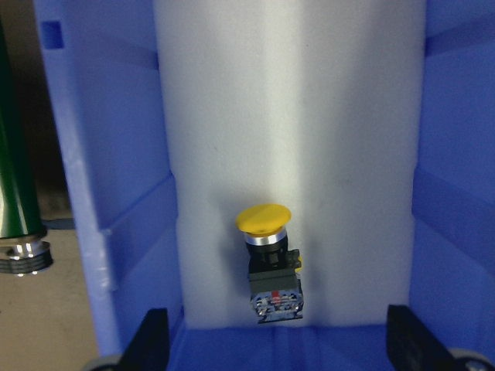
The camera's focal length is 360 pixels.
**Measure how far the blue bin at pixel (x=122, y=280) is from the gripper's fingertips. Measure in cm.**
8.6

